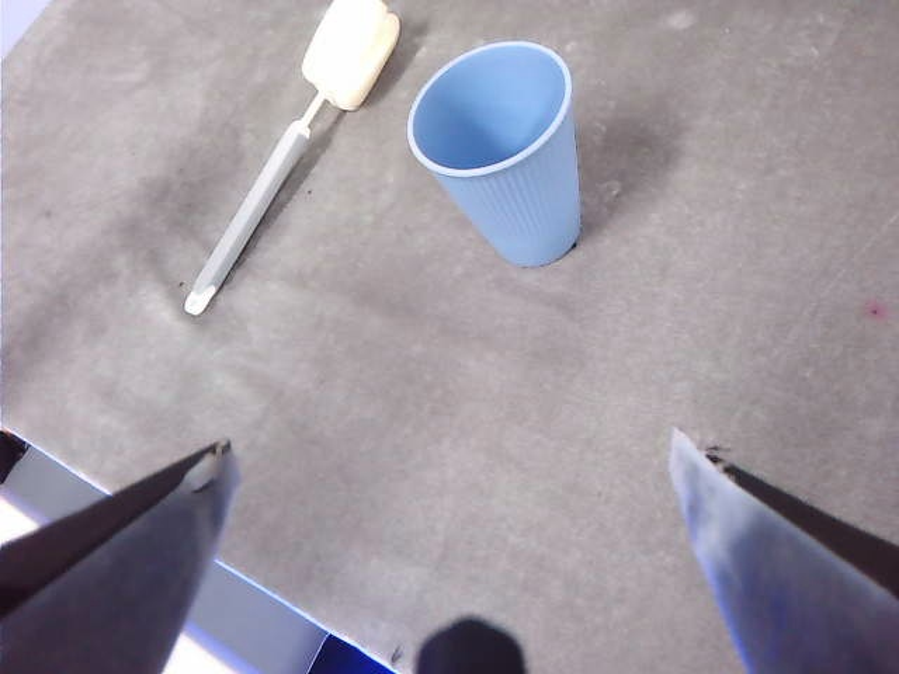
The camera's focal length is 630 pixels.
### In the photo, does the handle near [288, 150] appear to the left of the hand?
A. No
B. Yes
B

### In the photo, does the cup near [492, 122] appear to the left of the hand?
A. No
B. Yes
A

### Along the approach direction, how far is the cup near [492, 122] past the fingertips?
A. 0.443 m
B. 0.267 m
B

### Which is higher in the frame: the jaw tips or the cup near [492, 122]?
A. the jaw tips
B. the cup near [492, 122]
B

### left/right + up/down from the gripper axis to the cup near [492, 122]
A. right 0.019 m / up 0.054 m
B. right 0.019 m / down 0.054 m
A

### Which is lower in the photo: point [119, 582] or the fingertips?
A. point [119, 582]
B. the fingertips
A

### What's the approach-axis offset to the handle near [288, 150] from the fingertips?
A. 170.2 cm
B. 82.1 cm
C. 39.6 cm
C

